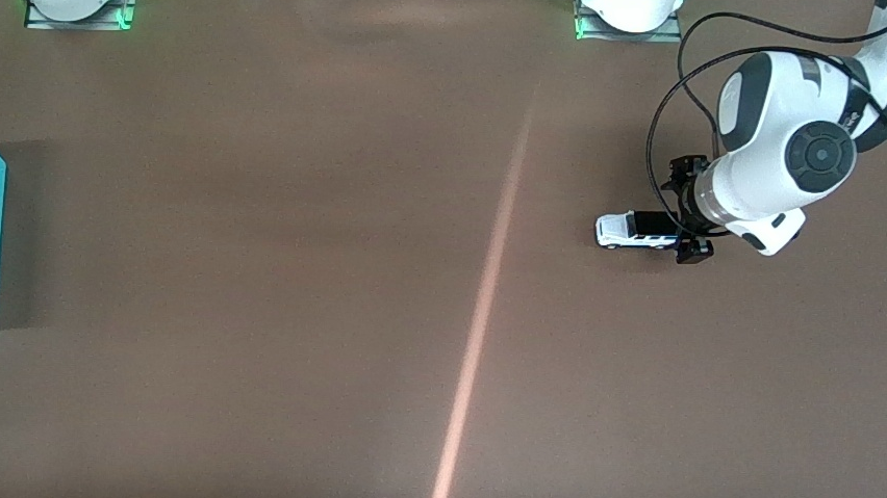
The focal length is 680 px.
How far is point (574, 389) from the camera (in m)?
1.038
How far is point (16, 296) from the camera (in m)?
1.085
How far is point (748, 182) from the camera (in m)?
0.718
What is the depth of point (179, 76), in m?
1.215
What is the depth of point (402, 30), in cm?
123.5
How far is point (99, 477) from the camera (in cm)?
99.8
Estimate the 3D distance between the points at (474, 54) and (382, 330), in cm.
53.9
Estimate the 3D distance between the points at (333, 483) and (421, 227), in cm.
42.8
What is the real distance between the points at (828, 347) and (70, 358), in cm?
118.2
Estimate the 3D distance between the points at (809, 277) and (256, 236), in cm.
90.1
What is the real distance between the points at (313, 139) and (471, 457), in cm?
58.2
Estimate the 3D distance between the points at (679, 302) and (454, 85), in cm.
52.3
